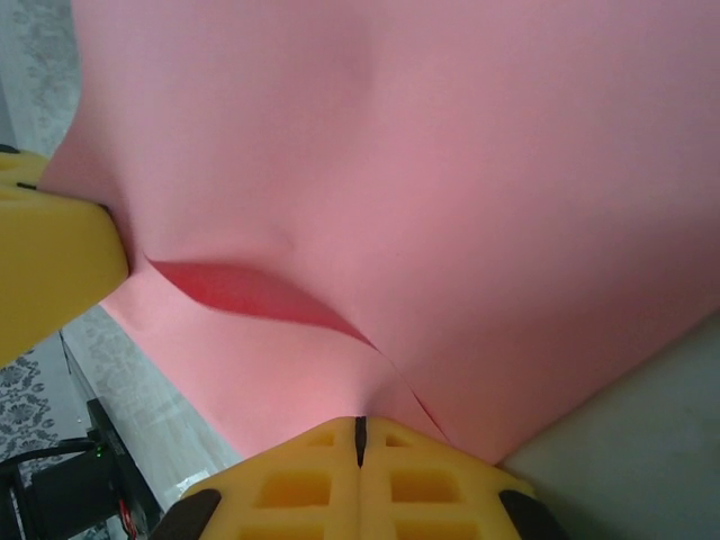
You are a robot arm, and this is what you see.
further back: pixel <410, 478> or pixel <117, 483>: pixel <117, 483>
measured depth of pixel <387, 177> (inches): 2.9
pixel <563, 291> depth (inches): 2.3
distance from pixel <387, 177> to pixel <321, 171> (inches): 0.6
distance pixel <410, 478> to pixel <459, 286> (inches): 1.3
